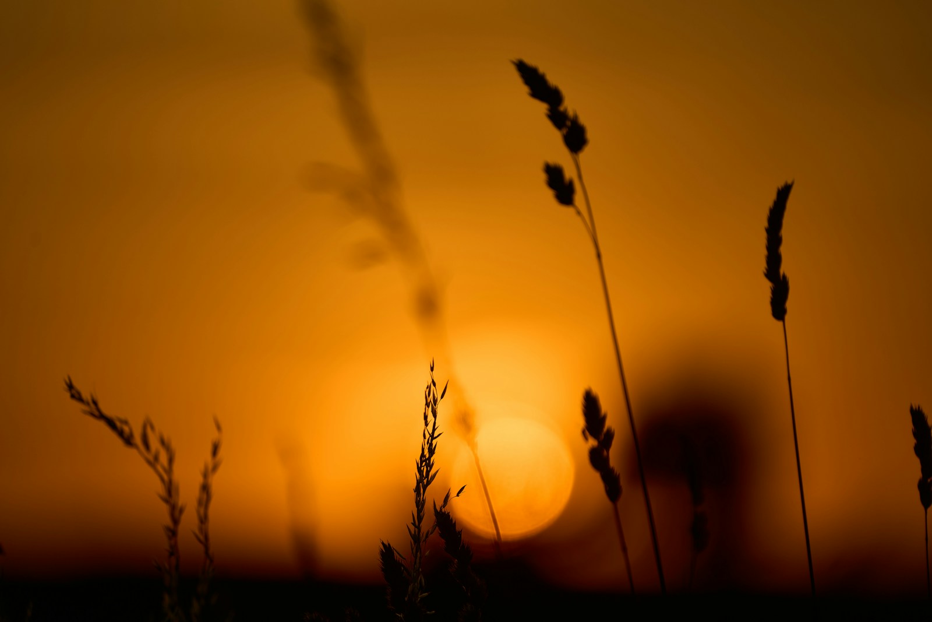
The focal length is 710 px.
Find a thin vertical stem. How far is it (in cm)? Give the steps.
Position in the image: (624, 384)
Endpoints: (576, 157), (666, 593)
Apparent size = √((666 - 576)² + (593 - 157)²) = 445 px
Real size ≈ 20.6 cm
Distance = focal length × real size / apparent size = 710 × 20.6 / 445 = 32.9 cm
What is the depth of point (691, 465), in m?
0.397
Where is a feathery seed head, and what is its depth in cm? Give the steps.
Position in the image: (775, 253)
Endpoints: (776, 318), (784, 183)
Apparent size = √((784 - 776)² + (318 - 183)²) = 135 px
Real size ≈ 6.3 cm
Distance = focal length × real size / apparent size = 710 × 6.3 / 135 = 33.1 cm
